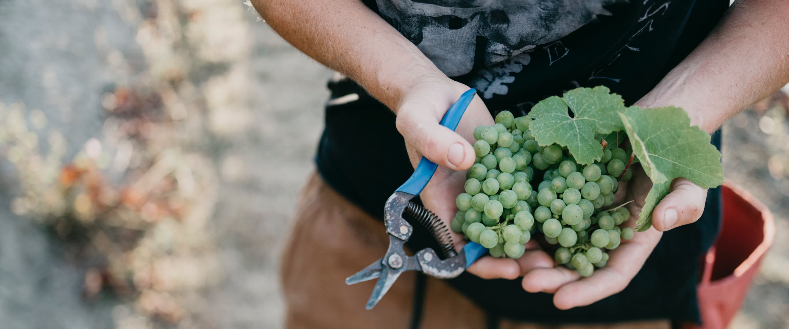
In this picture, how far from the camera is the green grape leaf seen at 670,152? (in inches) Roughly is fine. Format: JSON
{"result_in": 17}
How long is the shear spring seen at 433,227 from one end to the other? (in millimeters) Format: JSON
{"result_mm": 56}
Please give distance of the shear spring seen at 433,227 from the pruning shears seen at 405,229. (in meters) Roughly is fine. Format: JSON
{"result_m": 0.02}
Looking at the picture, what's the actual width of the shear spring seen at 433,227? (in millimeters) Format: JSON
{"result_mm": 12}
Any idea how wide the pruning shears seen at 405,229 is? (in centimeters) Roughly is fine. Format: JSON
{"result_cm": 9}
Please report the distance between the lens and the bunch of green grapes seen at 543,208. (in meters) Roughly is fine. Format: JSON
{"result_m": 0.46}
